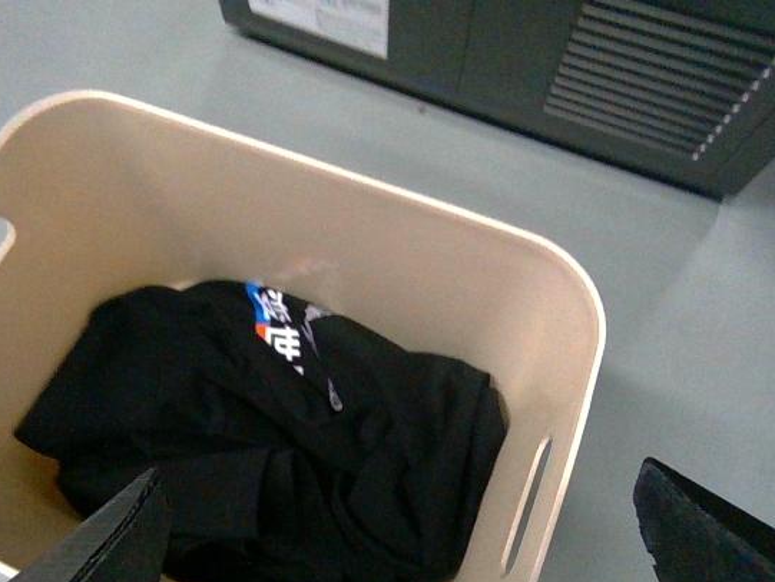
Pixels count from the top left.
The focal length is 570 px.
Is the black clothes at 270,473 less than 5 inches from where the fingers end? Yes or no?
Answer:
no
